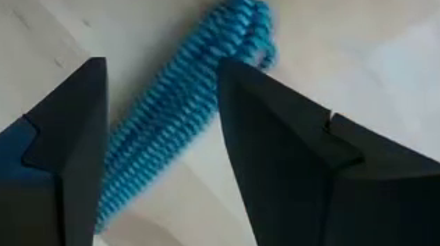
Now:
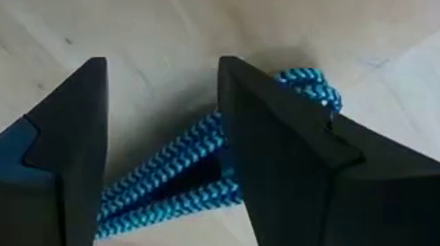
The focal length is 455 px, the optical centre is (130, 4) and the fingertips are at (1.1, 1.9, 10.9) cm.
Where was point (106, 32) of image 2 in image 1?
[120, 16]
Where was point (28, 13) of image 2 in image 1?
out of view
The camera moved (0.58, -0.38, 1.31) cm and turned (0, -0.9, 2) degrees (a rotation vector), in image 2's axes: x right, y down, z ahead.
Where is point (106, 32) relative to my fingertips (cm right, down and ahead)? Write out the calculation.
Same point in image 1: (120, 16)
Lens distortion: small
Without the rotation = (120, 16) rotated by (0, 0.9, -2) degrees = (128, 16)
Disparity in x = 128 - 106 = 22 px
Pixels from centre = 128 - 130 = -2 px
Depth = (focal length · move right - pixels from centre · move ahead) / disparity = (455 · 0.58 - (-2) · 1.31) / 22 = (263.9 - (-2.62)) / 22 = 266.52 / 22 = 12.1 cm
Right of the camera = (x - centre x) · depth / focal length = (106 - 130) · 12.1 / 455 = -0.6 cm
Down from the camera = (y - centre y) · depth / focal length = (32 - 4) · 12.1 / 455 = 0.7 cm
From the fingertips = (right, down, depth) - fingertips = (-0.6, 0.7, 12.1) - (1.1, 1.9, 10.9) = (-1.7, -1.2, 1.2) cm
Between the fingers? maybe
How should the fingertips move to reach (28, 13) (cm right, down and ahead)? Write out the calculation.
Same point in image 1: out of view, so can't triangulate
Depth by eye ≈ 11.5 cm
Right of the camera = (x - centre x) · depth / focal length = (28 - 130) · 11.5 / 455 = -2.6 cm
Down from the camera = (y - centre y) · depth / focal length = (13 - 4) · 11.5 / 455 = 0.2 cm
From the fingertips = (right, down, depth) - fingertips = (-2.6, 0.2, 11.5) - (1.1, 1.9, 10.9) = (-3.7, -1.7, 0.6) cm
Between the fingers? maybe
